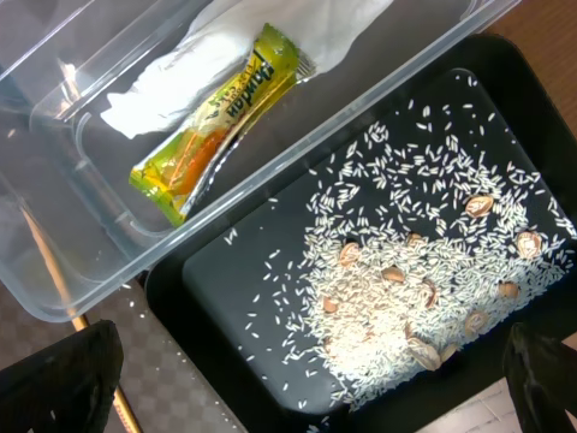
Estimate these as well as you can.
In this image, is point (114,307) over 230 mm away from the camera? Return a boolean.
true
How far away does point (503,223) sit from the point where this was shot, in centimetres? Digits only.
26.3
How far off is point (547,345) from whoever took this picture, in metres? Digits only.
0.075
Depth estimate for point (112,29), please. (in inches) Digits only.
9.6
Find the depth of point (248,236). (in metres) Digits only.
0.279
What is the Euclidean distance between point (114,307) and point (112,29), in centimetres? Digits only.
19.0
